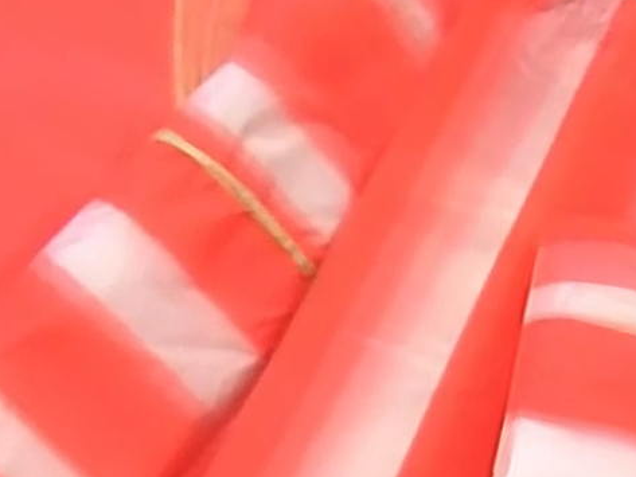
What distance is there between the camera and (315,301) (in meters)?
0.386

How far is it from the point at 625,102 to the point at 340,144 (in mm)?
111

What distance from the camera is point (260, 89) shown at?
394 mm

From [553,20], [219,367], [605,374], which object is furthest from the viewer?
[553,20]

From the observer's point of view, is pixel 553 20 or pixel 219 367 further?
pixel 553 20

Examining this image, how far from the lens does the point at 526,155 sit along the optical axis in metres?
0.407

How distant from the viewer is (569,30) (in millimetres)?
414

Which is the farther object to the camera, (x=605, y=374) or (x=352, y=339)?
(x=352, y=339)

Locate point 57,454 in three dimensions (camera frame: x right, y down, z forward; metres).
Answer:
(-0.085, 0.071, 0.347)

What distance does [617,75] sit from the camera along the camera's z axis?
0.419 metres

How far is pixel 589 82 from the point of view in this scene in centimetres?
42.0

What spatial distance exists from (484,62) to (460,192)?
52 millimetres

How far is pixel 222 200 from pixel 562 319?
4.85 inches

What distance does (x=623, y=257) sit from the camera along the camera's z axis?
1.329 ft

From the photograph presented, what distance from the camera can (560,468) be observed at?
311mm

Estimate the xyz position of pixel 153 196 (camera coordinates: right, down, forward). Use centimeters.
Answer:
(-5.8, -1.5, 37.7)

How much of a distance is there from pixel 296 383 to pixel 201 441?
38 mm

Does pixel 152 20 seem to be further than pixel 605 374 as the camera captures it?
Yes

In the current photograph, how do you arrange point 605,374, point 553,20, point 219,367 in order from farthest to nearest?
point 553,20 → point 219,367 → point 605,374

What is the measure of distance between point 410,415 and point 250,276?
0.074 meters

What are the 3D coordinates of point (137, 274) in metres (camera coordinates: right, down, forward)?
(-0.062, 0.012, 0.368)

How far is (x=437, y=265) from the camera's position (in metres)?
0.393
